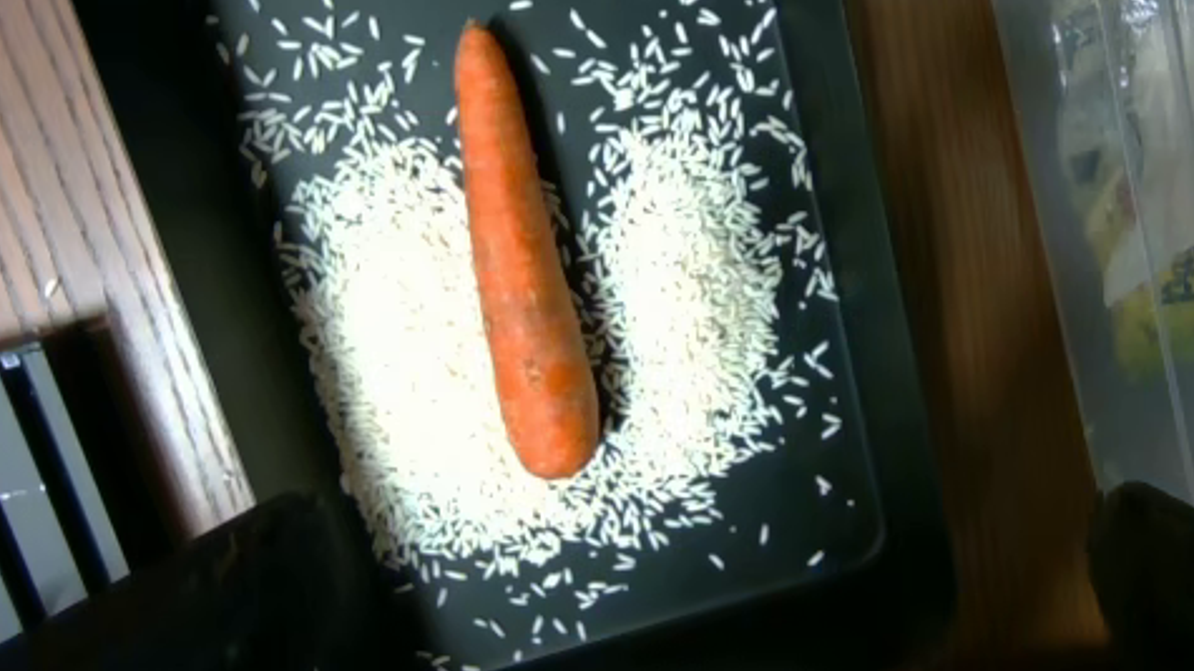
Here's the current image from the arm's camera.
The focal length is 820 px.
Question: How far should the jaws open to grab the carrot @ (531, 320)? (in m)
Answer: About 0.023 meters, judging by the image.

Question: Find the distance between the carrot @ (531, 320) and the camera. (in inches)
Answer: About 9.5 inches from the camera.

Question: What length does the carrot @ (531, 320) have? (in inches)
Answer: around 5.2 inches

